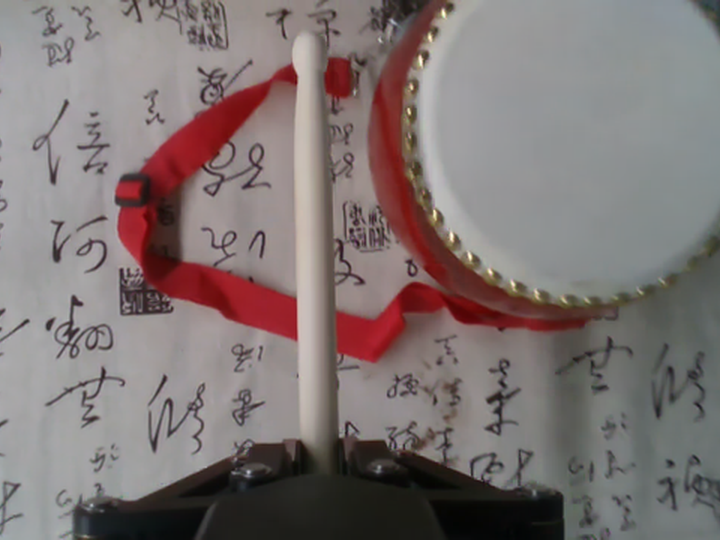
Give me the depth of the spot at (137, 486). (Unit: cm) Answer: around 40.0cm
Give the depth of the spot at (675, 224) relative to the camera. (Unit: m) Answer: around 0.313m
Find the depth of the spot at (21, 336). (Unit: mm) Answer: around 397mm
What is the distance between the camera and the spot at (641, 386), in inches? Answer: around 16.7in
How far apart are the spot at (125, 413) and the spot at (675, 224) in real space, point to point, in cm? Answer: around 31.4cm
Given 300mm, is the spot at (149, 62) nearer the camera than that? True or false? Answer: false
